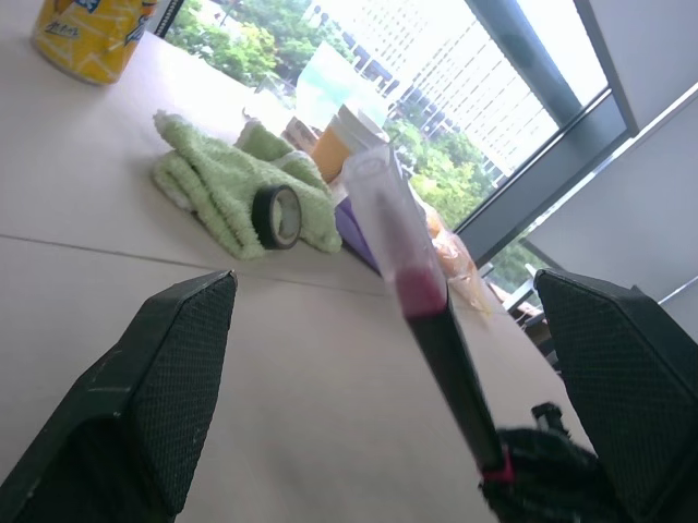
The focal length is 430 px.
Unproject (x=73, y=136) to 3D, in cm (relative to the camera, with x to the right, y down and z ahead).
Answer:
(-17.9, -8.2, 27.6)

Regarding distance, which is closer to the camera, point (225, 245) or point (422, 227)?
point (422, 227)

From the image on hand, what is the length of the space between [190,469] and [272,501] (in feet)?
0.440

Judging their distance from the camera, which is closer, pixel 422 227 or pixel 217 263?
pixel 422 227

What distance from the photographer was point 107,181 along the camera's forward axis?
0.873 feet

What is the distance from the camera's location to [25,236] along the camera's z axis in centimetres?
19.8

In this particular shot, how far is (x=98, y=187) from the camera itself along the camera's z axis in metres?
0.256

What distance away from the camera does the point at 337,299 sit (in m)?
0.368

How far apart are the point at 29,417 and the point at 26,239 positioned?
0.091 meters

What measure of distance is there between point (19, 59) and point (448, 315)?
350mm

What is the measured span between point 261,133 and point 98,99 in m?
0.145

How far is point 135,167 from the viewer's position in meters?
0.297

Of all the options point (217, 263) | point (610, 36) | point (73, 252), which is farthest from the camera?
point (610, 36)

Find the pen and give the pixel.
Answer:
[431,339]

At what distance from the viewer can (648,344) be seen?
0.211ft

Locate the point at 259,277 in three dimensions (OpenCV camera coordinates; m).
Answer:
(-0.064, 0.010, 0.309)

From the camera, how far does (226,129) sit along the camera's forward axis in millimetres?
466

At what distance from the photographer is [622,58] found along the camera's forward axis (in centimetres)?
122.4
